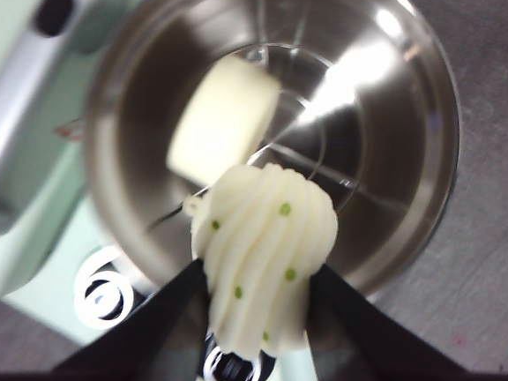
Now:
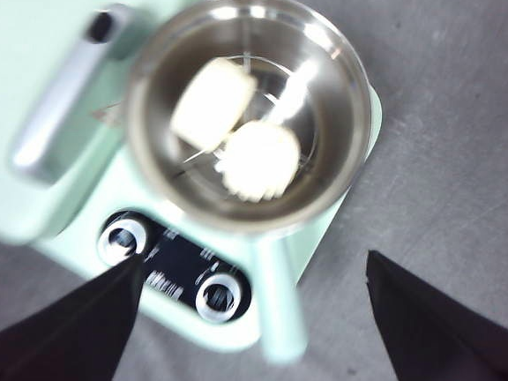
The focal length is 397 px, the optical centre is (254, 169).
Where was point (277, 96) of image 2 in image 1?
[308, 97]
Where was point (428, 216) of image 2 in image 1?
[498, 229]
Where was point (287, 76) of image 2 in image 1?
[324, 67]
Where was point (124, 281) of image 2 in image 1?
on the gripper
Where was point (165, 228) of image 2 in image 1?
hidden
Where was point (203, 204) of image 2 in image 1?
hidden
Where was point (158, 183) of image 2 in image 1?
[143, 241]
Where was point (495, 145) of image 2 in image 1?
out of view
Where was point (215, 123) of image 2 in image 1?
[222, 147]
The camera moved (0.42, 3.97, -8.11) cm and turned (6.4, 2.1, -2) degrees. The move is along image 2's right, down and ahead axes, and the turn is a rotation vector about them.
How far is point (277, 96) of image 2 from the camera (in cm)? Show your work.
Match in image 1: (308, 97)
Lens distortion: small
With the camera's turn undone = (308, 97) rotated by (-6.4, -2.1, 2) degrees = (294, 144)
Disparity in y = 144 − 96 = 48 px
Pixels from centre = 144 − 169 = -25 px
Depth = (focal length × move down − pixels from centre × move ahead) / disparity = (397 × 3.97 − (-25) × (-8.11)) / 48 = (1576.09 − 202.75) / 48 = 1373.34 / 48 = 28.6 cm
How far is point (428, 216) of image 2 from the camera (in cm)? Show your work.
Match in image 1: (498, 229)
Lens distortion: small
With the camera's turn undone = (498, 229) rotated by (-6.4, -2.1, 2) degrees = (481, 282)
Disparity in y = 282 − 216 = 66 px
Pixels from centre = 282 − 169 = 113 px
Depth = (focal length × move down − pixels from centre × move ahead) / disparity = (397 × 3.97 − 113 × (-8.11)) / 66 = (1576.09 − (-916.43)) / 66 = 2492.52 / 66 = 37.8 cm
